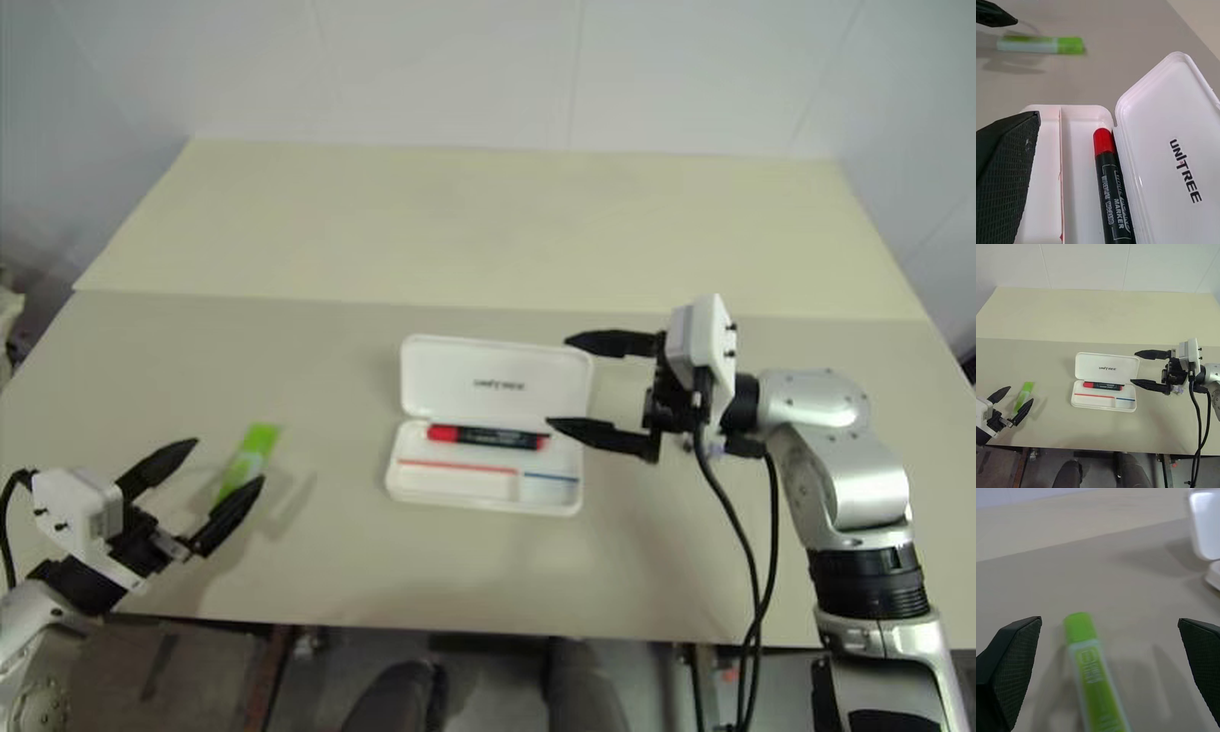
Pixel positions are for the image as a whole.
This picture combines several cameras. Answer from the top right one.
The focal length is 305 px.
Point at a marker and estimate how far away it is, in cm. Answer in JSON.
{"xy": [1115, 213], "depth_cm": 21.7}
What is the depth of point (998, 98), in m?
0.331
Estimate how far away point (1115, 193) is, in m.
0.228
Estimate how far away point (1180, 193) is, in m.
0.205
